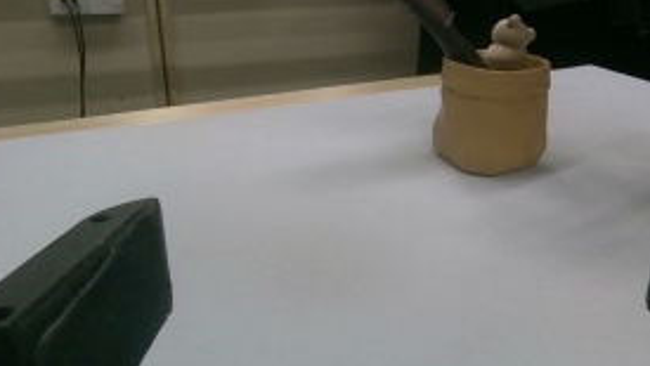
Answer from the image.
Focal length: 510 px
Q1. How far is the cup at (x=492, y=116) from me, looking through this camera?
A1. Roughly 34.6 centimeters

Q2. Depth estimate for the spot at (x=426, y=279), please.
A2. Roughly 25.9 centimeters

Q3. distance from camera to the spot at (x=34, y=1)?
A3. Roughly 130.9 centimeters

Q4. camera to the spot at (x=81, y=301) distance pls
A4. Roughly 6.8 centimeters

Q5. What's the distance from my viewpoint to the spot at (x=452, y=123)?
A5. Roughly 36.5 centimeters

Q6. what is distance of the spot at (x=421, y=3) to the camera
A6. Roughly 33.8 centimeters

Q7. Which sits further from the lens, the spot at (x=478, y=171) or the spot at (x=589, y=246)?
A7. The spot at (x=478, y=171)

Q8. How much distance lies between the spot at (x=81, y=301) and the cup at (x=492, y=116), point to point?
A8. Roughly 32.1 centimeters

